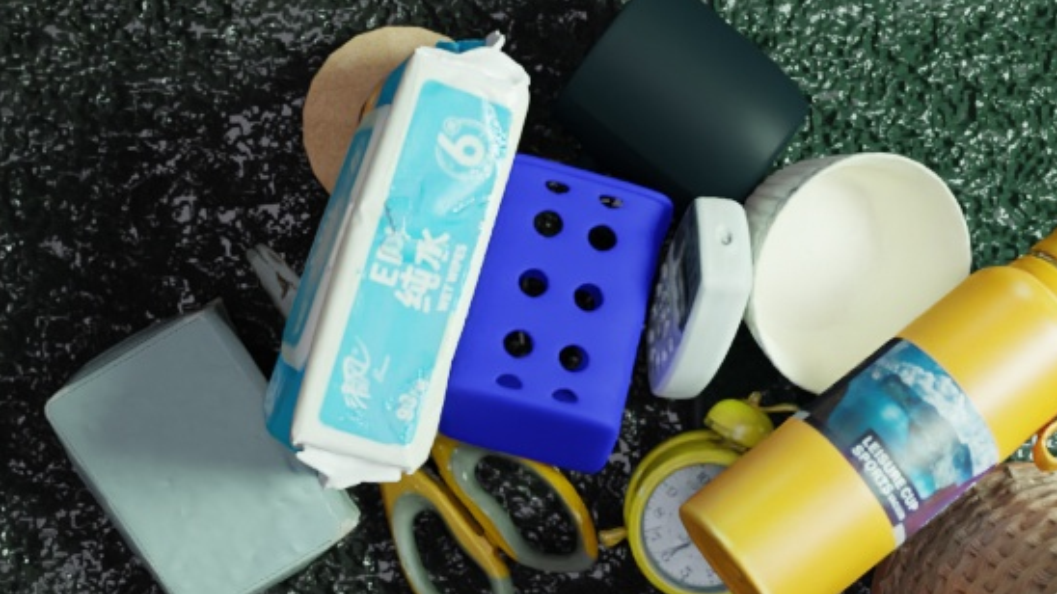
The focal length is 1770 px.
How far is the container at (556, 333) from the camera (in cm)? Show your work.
Opposite edges: (594, 173), (520, 458)
Actual span ~ 13.4 cm
Apparent span = sqrt((594 - 520)**2 + (458 - 173)**2) = 294 px
Depth = focal length * actual span / apparent span = 1770 * 13.4 / 294 = 80.7 cm
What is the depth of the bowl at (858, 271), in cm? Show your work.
Opposite edges: (823, 156), (823, 391)
Actual span ~ 11.1 cm
Apparent span = 391 - 156 = 235 px
Depth = focal length * actual span / apparent span = 1770 * 11.1 / 235 = 83.6 cm
